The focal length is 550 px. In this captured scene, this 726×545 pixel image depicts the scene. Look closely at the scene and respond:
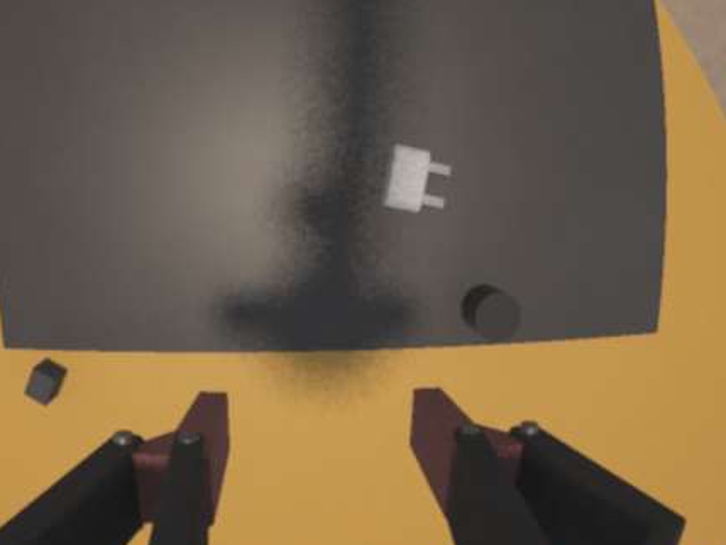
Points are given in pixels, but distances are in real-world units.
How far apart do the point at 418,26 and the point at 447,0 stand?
0.031 meters

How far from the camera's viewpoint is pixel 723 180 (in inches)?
16.09

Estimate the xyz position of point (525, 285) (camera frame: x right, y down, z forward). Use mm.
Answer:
(121, 9, 392)

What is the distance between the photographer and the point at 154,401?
37.0 centimetres

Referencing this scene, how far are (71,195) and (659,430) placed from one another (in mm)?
523

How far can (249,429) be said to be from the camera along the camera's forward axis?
0.383m

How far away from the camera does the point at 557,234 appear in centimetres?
39.0

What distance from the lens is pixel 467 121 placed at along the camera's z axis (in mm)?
368

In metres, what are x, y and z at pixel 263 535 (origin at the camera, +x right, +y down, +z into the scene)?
(-0.075, 0.212, 0.398)

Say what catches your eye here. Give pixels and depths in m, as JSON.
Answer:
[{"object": "charger", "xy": [410, 178], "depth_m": 0.347}, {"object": "block", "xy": [44, 381], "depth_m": 0.330}, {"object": "cap", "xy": [491, 312], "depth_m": 0.358}]

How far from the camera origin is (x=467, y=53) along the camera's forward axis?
36.1 cm

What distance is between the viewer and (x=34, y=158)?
1.081 ft

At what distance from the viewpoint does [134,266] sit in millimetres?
352
